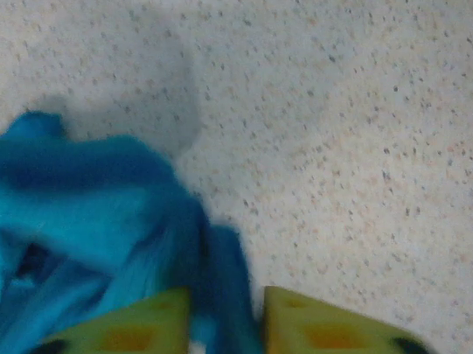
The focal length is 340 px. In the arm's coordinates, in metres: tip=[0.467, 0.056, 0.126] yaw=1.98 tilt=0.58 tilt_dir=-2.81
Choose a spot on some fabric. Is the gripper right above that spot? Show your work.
Fabric: at (67, 269)
Going straight down, the gripper lands at: (217, 256)
Gap right in the image ~ -0.074 m
Gap up in the image ~ -0.002 m
Image right, in the arm's axes = (cos(yaw), sin(yaw)) = (cos(1.98), sin(1.98)) = (-0.398, 0.917)
Image up, in the arm's axes = (-sin(yaw), cos(yaw)) = (-0.917, -0.398)
Move = gap right * image right + gap up * image up = -0.074 * (-0.398, 0.917) + (-0.002) * (-0.917, -0.398) = (0.031, -0.067) m
Goal = tip + move = (0.467, 0.056) + (0.031, -0.067) = (0.498, -0.011) m
Length of the move = sqrt(0.031**2 + (-0.067)**2) = 0.074 m
Lined up (within 0.02 m)? 0.074 >= 0.02, so no
